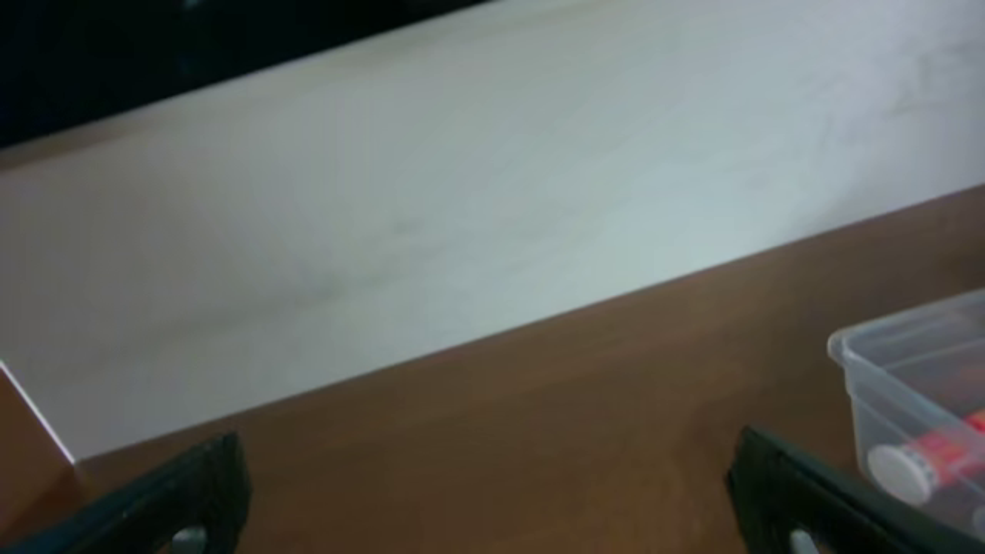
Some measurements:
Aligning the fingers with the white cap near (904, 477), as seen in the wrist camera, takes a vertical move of 15.6 cm down.
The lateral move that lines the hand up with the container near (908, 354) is 26.1 cm to the right.
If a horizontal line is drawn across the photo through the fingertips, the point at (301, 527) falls below it.
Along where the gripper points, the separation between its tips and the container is 18.9 cm.
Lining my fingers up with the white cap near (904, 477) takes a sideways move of 23.6 cm to the right.
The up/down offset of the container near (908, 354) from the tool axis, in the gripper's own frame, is 10.8 cm down.
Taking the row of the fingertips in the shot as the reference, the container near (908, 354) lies above it.
